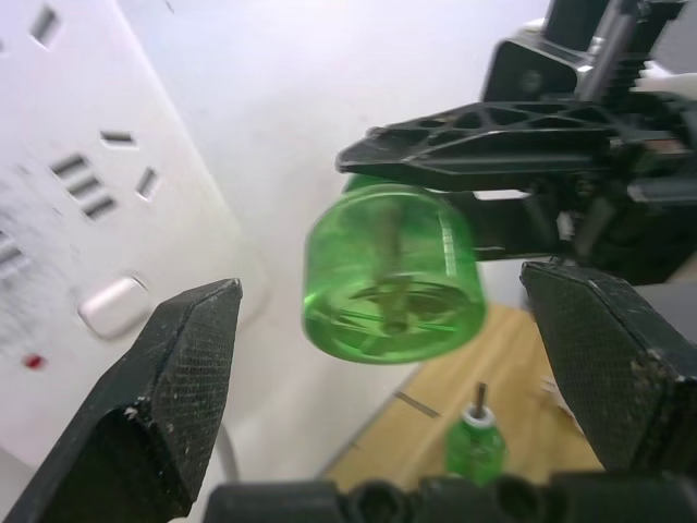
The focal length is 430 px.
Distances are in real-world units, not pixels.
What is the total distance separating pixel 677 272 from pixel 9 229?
0.184 meters

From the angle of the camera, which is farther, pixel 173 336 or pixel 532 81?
pixel 532 81

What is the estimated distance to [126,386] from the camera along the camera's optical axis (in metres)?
0.063

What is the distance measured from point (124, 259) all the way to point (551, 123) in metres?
0.125

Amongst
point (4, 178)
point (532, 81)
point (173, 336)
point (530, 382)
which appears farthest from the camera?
point (530, 382)

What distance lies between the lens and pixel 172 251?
13.2 centimetres

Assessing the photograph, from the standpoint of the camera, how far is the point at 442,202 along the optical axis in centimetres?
11.8

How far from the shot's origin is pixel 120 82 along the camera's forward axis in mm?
113

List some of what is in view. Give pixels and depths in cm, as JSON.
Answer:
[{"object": "bottle", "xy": [392, 286], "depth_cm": 11.1}]

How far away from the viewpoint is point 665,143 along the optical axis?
0.363ft

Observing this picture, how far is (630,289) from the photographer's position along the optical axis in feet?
0.257

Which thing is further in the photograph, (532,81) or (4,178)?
(532,81)

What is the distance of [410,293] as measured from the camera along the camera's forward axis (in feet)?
0.372

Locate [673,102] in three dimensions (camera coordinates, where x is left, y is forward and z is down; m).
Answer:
(-0.091, 0.119, -0.044)

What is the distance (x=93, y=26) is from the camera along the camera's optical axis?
107 millimetres

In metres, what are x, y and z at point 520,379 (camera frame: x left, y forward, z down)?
(-0.176, 0.438, 0.122)

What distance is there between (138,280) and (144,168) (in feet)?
0.108

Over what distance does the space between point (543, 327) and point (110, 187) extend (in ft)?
0.381
